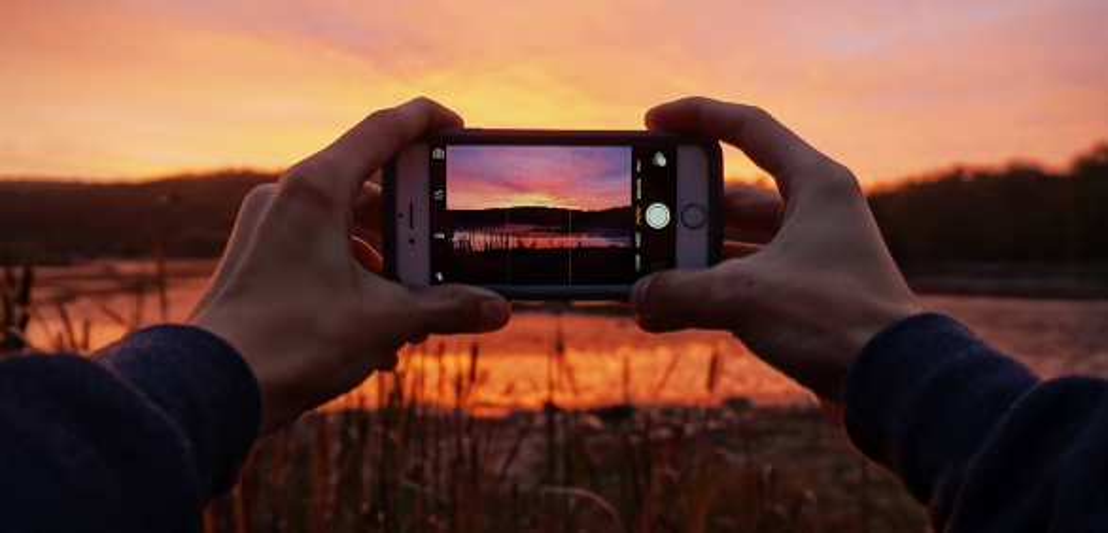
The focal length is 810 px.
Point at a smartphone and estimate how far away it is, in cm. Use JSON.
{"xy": [549, 212], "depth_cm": 33.9}
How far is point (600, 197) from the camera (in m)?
0.34
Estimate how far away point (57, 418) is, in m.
0.18
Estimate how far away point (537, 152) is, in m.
0.34
